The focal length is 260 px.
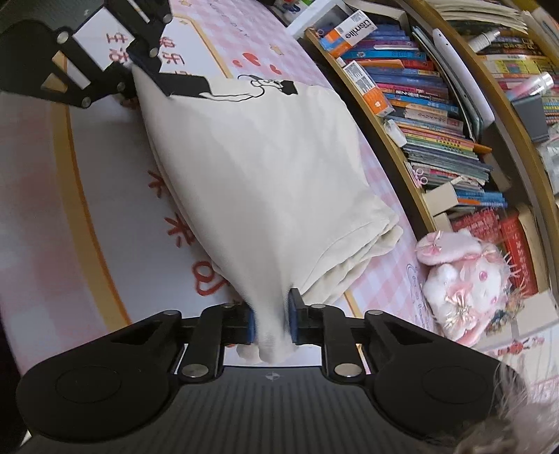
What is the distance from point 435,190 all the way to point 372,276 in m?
0.309

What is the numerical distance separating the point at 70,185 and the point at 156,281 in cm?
8.3

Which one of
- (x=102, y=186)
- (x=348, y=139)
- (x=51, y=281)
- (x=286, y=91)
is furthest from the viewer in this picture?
(x=348, y=139)

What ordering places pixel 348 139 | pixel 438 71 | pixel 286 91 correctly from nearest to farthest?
1. pixel 286 91
2. pixel 348 139
3. pixel 438 71

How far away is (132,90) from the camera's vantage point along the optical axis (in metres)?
0.153

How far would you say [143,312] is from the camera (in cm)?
13.1

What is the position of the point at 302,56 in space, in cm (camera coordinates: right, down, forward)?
(7.4, -40.5, 49.7)

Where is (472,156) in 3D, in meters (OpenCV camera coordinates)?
(0.443, -0.167, 0.426)

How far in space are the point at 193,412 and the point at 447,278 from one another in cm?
45.6

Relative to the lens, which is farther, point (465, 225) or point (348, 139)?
point (465, 225)

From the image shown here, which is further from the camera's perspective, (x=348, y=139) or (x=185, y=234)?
(x=348, y=139)

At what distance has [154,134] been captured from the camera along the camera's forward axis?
0.131 metres

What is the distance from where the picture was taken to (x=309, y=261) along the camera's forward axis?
17.9 cm

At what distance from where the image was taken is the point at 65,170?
12.5 centimetres

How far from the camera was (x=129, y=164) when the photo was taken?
15.7cm

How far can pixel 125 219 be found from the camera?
144 mm

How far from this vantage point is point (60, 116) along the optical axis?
0.129 meters

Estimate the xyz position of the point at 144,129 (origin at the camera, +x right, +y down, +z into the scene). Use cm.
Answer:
(-9.7, -8.0, 17.4)

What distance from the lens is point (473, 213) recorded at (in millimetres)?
441

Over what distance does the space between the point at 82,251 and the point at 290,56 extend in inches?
20.37

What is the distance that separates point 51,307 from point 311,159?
24.1 cm

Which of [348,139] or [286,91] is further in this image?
[348,139]

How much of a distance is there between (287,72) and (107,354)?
1.519ft
